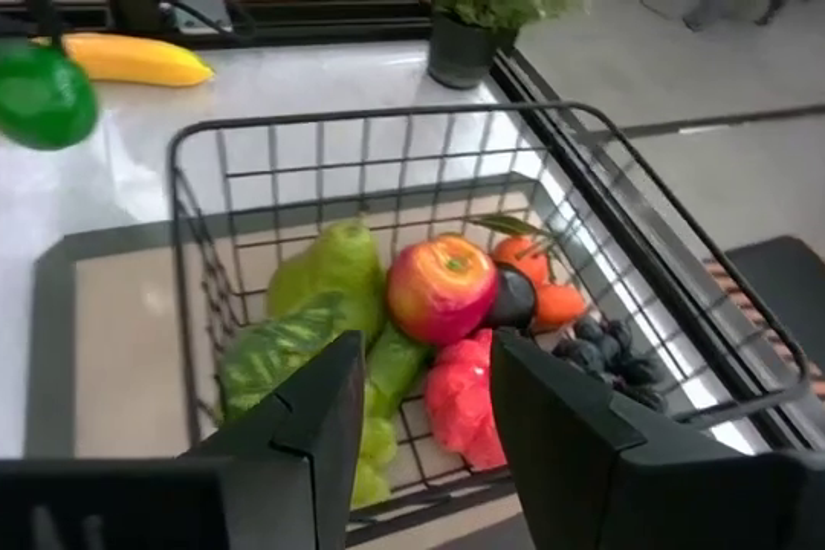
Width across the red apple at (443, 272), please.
5.9 cm.
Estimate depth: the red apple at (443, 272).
27.5 cm.
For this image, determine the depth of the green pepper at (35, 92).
31.4 cm.
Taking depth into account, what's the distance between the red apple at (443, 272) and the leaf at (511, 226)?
11.3 cm.
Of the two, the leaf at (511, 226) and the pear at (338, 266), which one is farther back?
The leaf.
